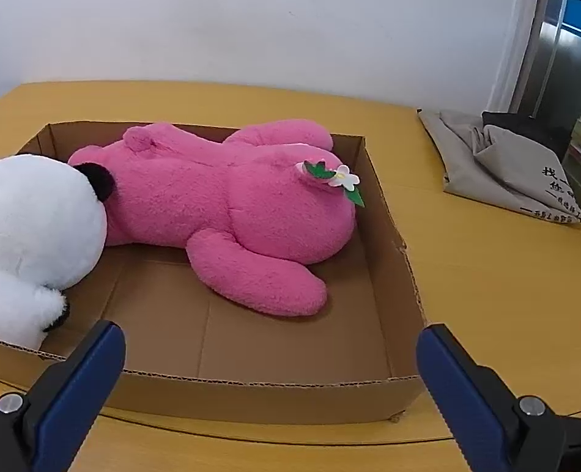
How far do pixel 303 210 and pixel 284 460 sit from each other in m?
0.213

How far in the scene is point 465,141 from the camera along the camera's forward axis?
678 mm

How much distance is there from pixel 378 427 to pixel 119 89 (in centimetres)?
86.6

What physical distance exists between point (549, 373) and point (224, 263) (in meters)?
0.373

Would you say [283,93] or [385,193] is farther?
[283,93]

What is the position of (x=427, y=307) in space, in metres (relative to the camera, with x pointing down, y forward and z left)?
(0.080, 0.390, -0.150)

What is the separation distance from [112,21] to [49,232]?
2.429 ft

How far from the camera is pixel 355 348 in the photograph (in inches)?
13.21

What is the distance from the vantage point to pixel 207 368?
0.301 m

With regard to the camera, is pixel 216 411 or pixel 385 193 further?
pixel 385 193

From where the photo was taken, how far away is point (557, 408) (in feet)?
0.957

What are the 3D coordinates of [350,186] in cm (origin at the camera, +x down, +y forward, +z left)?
(-4.2, 31.9, -5.1)

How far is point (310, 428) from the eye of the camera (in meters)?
0.277

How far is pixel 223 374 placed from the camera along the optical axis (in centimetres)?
29.8

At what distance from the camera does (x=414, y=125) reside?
0.795m

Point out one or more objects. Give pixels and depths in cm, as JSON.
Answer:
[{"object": "bench", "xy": [481, 282], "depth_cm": 42.8}]

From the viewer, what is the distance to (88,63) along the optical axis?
31.44 inches

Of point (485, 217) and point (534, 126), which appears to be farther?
point (534, 126)
